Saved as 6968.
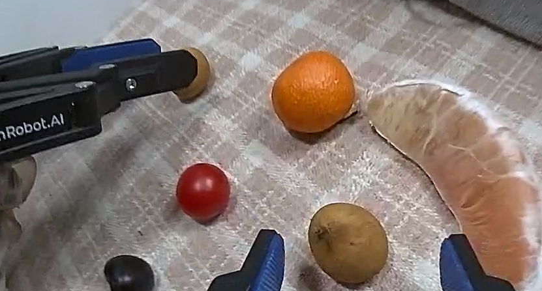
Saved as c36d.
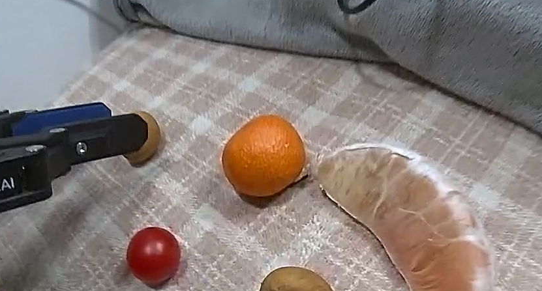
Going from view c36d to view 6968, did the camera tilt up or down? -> down
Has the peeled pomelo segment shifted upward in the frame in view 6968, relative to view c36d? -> yes
